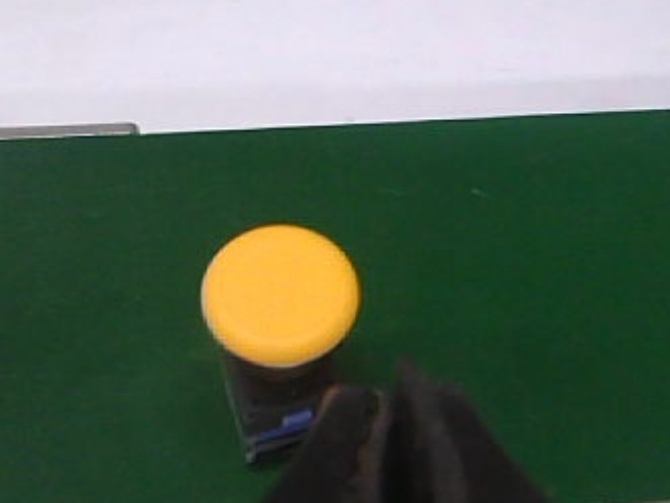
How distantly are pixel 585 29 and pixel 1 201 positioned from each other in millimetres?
290

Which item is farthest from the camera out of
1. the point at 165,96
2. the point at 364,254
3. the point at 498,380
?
the point at 165,96

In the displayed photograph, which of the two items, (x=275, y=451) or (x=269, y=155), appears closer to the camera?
(x=275, y=451)

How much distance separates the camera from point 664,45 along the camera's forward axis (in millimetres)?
479

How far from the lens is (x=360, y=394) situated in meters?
0.116

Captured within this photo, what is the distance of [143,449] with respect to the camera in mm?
298

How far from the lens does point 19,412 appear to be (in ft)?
0.994

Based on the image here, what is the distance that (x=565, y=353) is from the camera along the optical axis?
1.048ft

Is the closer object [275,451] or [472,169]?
[275,451]

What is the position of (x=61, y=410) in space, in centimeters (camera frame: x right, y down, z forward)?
(-8.1, 4.7, 30.4)

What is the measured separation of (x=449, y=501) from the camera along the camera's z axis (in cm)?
8.8

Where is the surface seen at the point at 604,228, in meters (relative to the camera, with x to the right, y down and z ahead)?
(0.094, -0.008, 0.344)

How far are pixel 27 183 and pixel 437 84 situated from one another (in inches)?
7.85

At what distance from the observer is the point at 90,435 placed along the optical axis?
11.82 inches

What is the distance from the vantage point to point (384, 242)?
33.8 cm

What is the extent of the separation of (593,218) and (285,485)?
0.894ft

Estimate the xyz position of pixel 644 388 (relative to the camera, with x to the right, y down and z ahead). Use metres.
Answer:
(0.099, 0.044, 0.314)

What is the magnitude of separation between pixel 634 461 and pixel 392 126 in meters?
0.143

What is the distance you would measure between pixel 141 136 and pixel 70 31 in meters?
0.137

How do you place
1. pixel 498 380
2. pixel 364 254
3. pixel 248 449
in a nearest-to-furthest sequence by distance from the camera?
pixel 248 449 < pixel 498 380 < pixel 364 254

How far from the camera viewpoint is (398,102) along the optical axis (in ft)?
1.489

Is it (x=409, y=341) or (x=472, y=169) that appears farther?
(x=472, y=169)
